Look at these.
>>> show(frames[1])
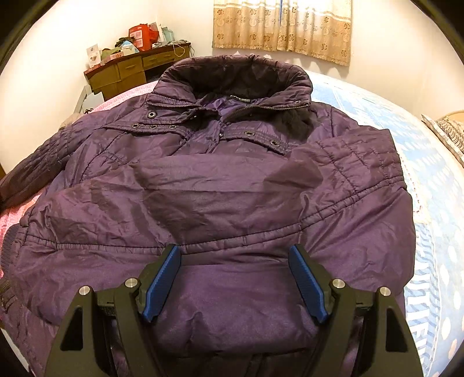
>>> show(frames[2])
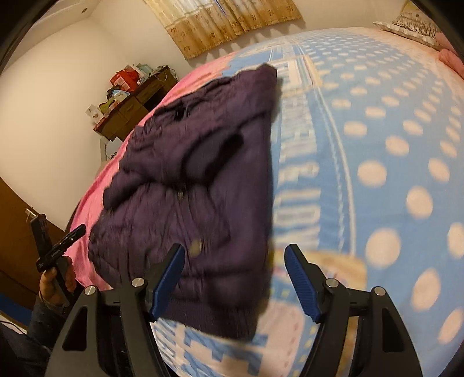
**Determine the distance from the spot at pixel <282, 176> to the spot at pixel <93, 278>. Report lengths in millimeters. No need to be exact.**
470 mm

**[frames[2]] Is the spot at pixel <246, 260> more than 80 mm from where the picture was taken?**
yes

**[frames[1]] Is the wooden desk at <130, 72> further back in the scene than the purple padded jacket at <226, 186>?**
yes

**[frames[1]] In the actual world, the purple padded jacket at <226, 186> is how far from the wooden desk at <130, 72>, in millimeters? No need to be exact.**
1631 mm

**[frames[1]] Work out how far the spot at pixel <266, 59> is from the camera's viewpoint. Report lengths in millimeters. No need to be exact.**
238 mm

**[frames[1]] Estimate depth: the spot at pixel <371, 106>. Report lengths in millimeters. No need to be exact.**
422 mm

